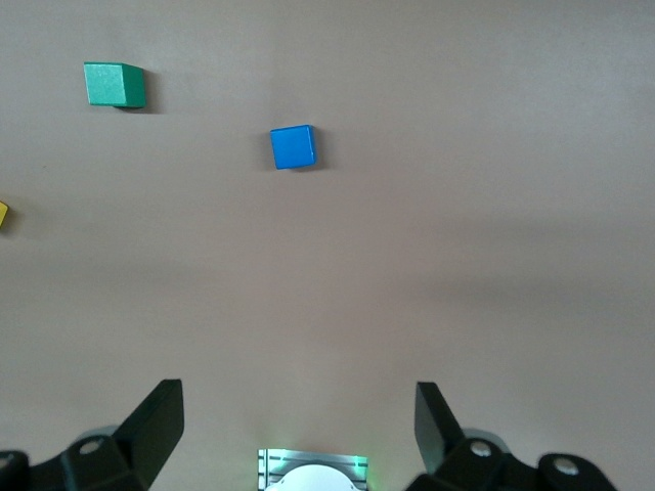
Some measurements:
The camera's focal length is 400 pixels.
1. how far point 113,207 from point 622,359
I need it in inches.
Looks like 32.0 inches.
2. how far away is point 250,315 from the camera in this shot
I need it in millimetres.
Its depth is about 621 millimetres.
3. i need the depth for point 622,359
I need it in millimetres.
Around 614 millimetres.
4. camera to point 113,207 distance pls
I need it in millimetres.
Around 580 millimetres.
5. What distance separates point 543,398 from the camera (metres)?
I'd say 0.642 metres.
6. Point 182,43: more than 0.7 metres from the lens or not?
no
